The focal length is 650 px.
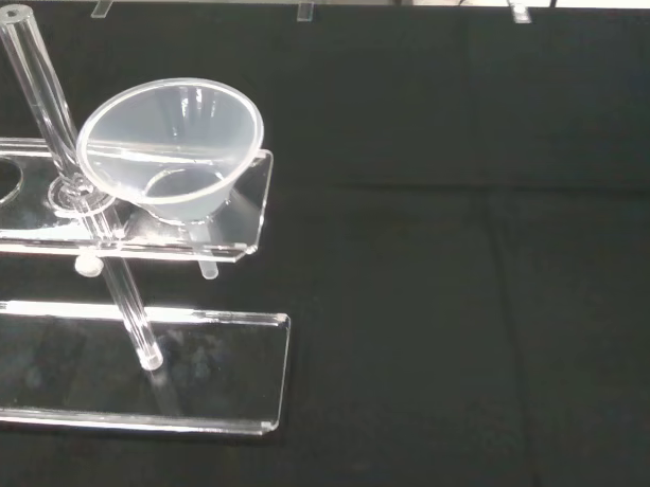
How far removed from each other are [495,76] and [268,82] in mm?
256

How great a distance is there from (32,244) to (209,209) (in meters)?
0.092

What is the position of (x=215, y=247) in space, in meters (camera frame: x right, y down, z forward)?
(-0.055, 0.002, 0.325)

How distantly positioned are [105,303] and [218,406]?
0.137 metres

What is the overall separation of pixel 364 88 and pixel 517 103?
0.167 meters

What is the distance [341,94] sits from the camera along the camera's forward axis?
0.715m

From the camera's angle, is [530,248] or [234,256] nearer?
[234,256]

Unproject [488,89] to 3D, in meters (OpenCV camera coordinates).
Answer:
(0.181, -0.171, 0.720)

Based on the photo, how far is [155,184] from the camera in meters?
0.331

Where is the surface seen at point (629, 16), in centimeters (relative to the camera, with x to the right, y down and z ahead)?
(38.2, -28.6, 82.0)

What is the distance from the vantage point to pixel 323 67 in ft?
2.455

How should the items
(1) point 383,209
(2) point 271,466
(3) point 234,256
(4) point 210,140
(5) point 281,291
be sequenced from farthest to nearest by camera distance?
(1) point 383,209 → (5) point 281,291 → (2) point 271,466 → (4) point 210,140 → (3) point 234,256

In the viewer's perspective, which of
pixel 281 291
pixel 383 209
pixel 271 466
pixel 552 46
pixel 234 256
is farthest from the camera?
pixel 552 46

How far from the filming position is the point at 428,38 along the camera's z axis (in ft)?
2.588

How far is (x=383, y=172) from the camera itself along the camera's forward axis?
632 mm

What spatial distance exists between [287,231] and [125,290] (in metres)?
0.196

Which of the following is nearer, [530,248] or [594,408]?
[594,408]

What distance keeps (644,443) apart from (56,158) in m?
0.416

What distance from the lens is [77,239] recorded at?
1.084 feet

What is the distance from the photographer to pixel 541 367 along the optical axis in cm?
48.8

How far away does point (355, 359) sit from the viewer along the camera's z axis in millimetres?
492

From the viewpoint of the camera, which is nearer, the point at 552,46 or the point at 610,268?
the point at 610,268

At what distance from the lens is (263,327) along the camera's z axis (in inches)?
20.06
